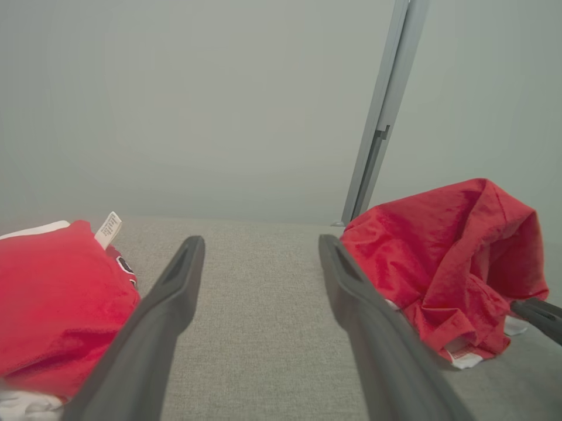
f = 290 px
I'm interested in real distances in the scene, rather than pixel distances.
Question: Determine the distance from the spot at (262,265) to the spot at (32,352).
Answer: 219 millimetres

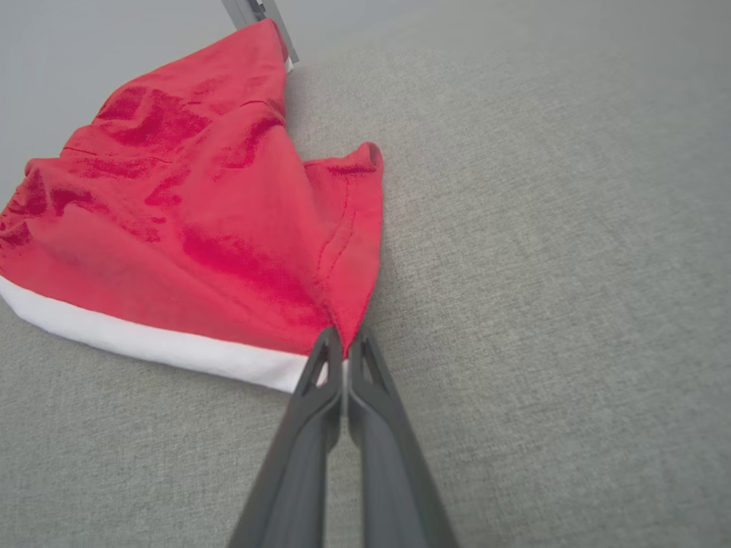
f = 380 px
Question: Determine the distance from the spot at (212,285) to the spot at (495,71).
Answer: 190 millimetres

